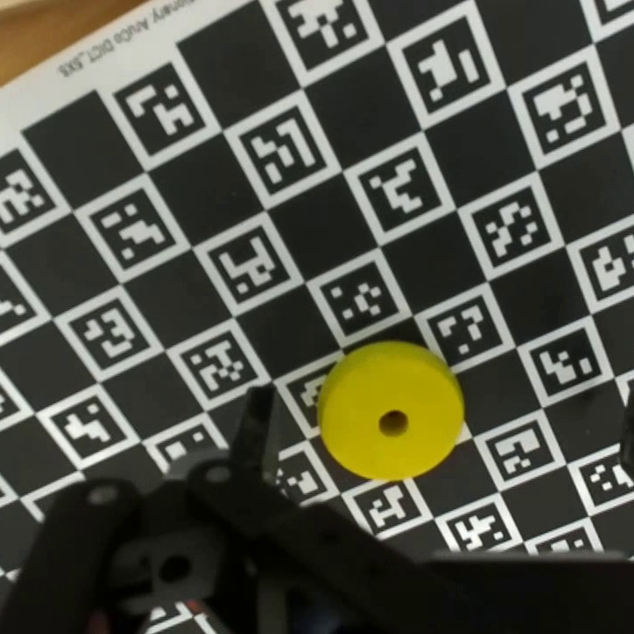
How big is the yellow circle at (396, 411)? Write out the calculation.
True size ≈ 3.5 cm
Edge pixels: (318, 411), (463, 411)
Apparent size = 463 - 318 = 145 px
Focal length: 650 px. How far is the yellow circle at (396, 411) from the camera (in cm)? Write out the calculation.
Depth = focal length × true size / apparent size = 650 × 3.5 / 145 = 15.7 cm
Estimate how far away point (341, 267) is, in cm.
15.6
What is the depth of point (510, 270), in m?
0.157
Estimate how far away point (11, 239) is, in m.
0.151
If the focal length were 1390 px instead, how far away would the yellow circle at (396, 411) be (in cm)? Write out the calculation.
Depth = focal length × true size / apparent size = 1390 × 3.5 / 145 = 33.6 cm
